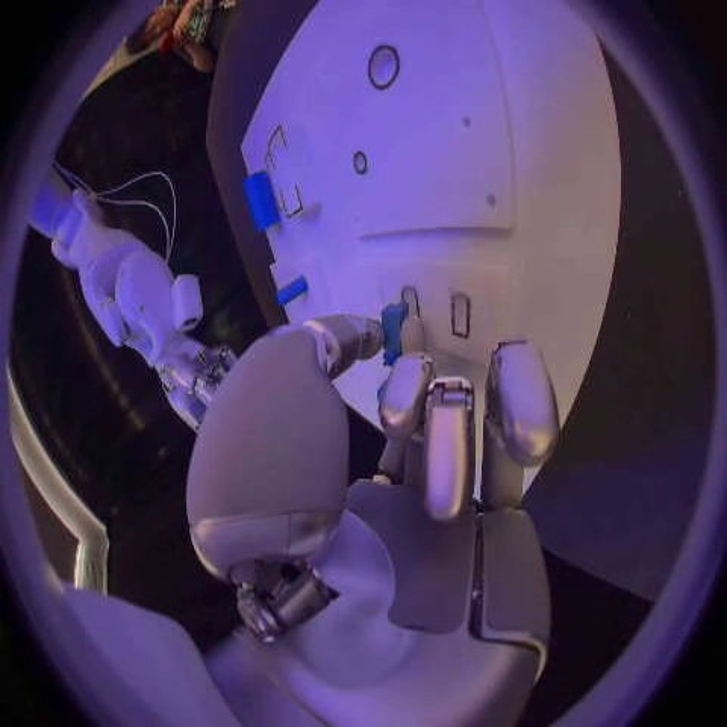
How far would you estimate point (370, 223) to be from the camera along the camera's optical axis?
0.423 ft

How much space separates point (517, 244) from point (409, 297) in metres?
0.074

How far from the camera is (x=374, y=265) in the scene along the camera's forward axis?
14.9 centimetres

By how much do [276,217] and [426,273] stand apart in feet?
0.685

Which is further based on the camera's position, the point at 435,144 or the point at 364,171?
the point at 364,171

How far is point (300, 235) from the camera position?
0.208 m

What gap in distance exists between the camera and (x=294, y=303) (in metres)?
0.296

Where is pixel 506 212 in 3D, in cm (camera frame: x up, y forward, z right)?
(5.5, 6.9, 6.3)

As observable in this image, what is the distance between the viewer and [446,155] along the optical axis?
7.4 cm

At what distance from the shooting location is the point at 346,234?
0.157 meters

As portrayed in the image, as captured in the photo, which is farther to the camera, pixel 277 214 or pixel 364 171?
pixel 277 214

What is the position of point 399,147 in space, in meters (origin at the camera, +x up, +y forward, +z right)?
(0.095, 0.087, 0.018)

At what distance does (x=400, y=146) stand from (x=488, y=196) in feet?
0.172

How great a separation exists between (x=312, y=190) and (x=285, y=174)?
3.3cm

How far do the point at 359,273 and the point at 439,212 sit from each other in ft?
0.285

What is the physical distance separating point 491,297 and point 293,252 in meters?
0.230

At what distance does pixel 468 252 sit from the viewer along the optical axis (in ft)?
0.313

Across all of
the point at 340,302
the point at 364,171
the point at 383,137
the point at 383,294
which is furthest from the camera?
the point at 340,302

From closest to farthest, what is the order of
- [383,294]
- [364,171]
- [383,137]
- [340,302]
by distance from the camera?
[383,137], [364,171], [383,294], [340,302]

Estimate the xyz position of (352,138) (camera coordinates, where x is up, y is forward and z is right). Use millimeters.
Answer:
(118, 103, -9)

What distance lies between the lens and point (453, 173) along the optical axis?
0.077 m

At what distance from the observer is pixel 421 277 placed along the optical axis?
0.123m
